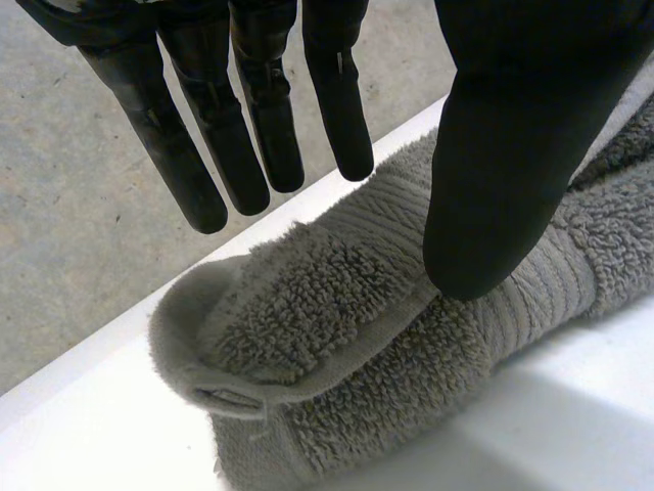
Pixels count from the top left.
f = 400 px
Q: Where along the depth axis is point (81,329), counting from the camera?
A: Its depth is about 47.7 cm.
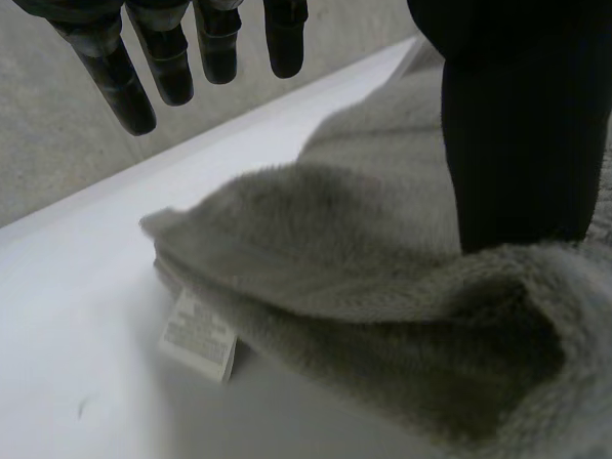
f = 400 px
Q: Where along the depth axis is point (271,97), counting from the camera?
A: Its depth is about 72.8 cm.
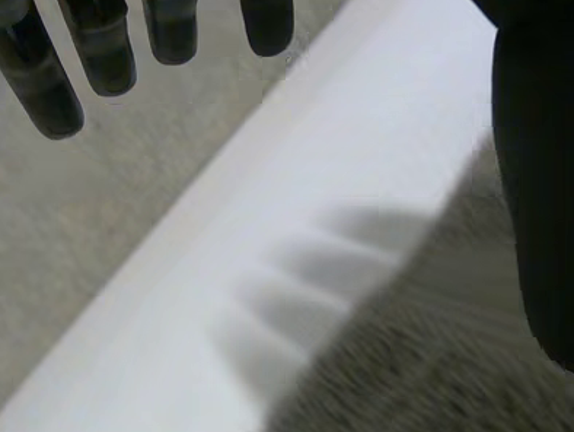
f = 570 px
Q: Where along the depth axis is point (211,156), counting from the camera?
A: Its depth is about 57.6 cm.
